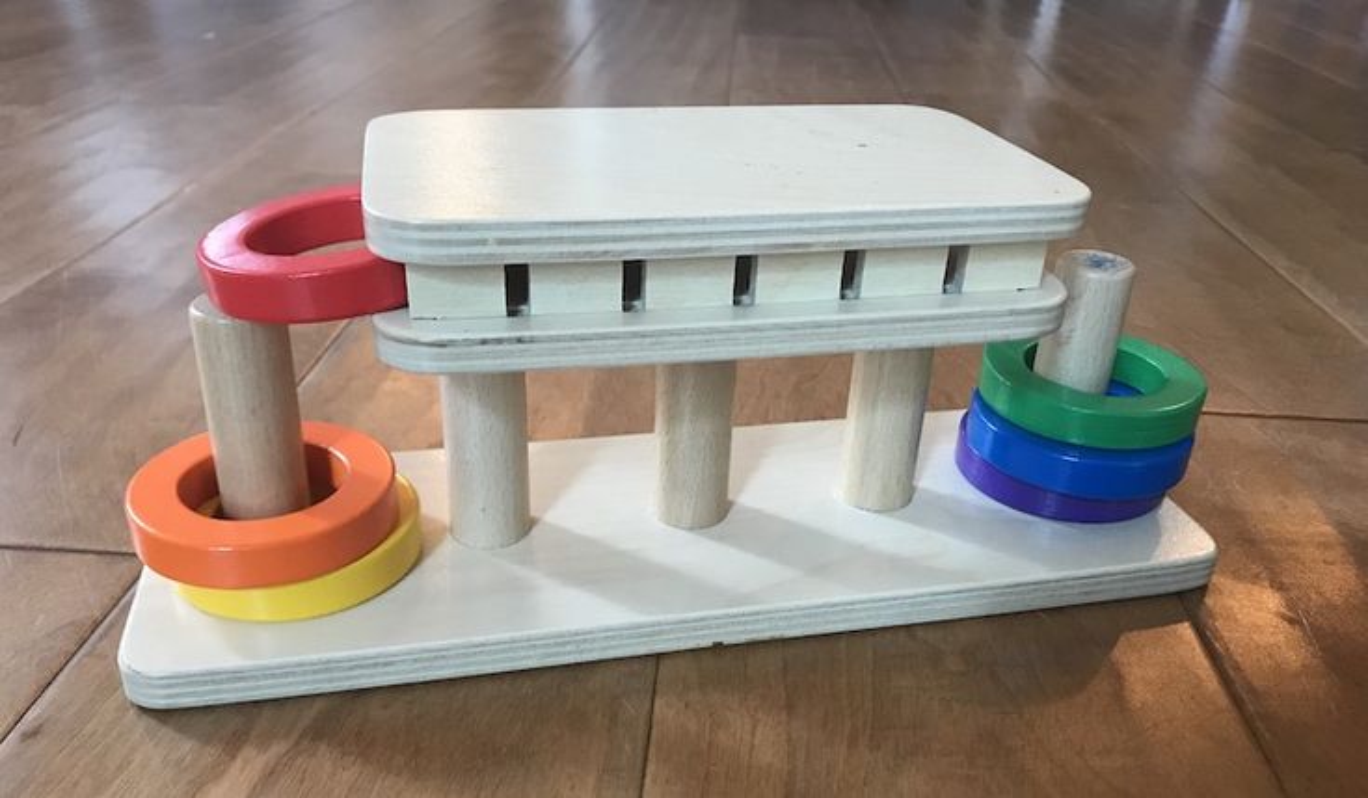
depth reading for the yellow ring near x=326, y=585 (centimetres): 43.9
the yellow ring near x=326, y=585 - width (centimetres): 6.1
larger object (the blue ring near x=1072, y=460 vs the white wooden top platform): white wooden top platform
max dimension of the stacked ring near x=270, y=538 (centimetres): 7.2
the green ring near x=1097, y=412 overall length (centimetres): 6.7
max dimension of the wooden toy near x=678, y=307 (centimetres): 28.8
